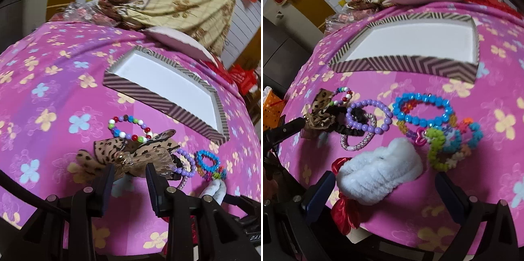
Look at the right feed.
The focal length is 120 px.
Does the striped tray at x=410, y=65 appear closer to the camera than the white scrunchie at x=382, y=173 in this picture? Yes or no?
No.
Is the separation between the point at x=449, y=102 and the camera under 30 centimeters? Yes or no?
Yes.
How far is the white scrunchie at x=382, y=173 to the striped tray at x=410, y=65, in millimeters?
About 157 millimeters.
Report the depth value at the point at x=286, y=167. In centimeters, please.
About 24.3 centimeters.
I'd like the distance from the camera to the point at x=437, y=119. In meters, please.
About 0.133 meters.
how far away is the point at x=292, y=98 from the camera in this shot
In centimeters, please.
About 38.0 centimeters.
